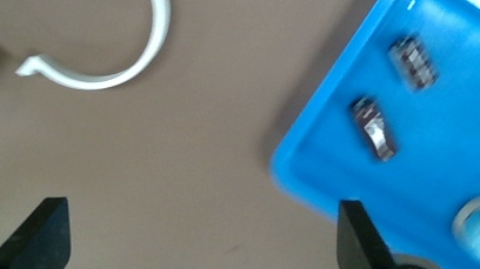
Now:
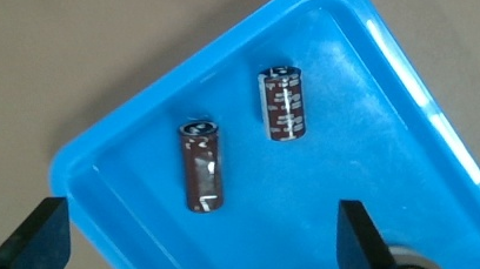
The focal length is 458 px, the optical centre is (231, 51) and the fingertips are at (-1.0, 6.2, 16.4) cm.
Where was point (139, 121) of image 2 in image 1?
[320, 113]
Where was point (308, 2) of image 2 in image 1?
out of view
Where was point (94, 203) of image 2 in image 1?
[309, 181]
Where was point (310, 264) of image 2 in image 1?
out of view
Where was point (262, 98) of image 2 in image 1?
[397, 65]
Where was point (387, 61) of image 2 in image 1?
[477, 3]
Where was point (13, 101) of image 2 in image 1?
[225, 133]
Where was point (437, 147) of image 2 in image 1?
out of view
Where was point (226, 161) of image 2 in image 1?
[387, 119]
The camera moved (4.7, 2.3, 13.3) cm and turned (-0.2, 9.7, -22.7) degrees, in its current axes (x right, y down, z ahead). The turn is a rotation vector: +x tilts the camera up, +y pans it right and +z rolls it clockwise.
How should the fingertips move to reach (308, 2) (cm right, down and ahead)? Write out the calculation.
Match in image 1: out of view, so can't triangulate
Depth ≈ 29.3 cm
Right of the camera = (x - centre x) × depth / focal length = (308 - 231) × 29.3 / 458 = 4.9 cm
Down from the camera = (y - centre y) × depth / focal length = (2 - 51) × 29.3 / 458 = -3.1 cm
From the fingertips = (right, down, depth) - fingertips = (4.9, -3.1, 29.3) - (-1.0, 6.2, 16.4) = (5.9, -9.3, 12.9) cm
Would closing now pinch that exact spot? no
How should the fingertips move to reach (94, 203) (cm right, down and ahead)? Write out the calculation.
Match in image 1: (309, 181)
Lens distortion: small
With the camera's turn undone = (309, 181) rotated by (0.2, -9.7, 22.7) degrees = (177, 183)
Disparity in x = 177 - 94 = 83 px
Pixels from centre = 177 - 231 = -54 px
Depth = (focal length × move right - pixels from centre × move ahead) / disparity = (458 × 4.7 - (-54) × 13.3) / 83 = (2152.6 - (-718.2)) / 83 = 2870.8 / 83 = 34.6 cm
Right of the camera ≈ -10.5 cm
Down from the camera ≈ 11.6 cm
From the fingertips = (right, down, depth) - fingertips = (-10.5, 11.6, 34.6) - (-1.0, 6.2, 16.4) = (-9.5, 5.4, 18.2) cm
Would closing now pinch that exact spot? no
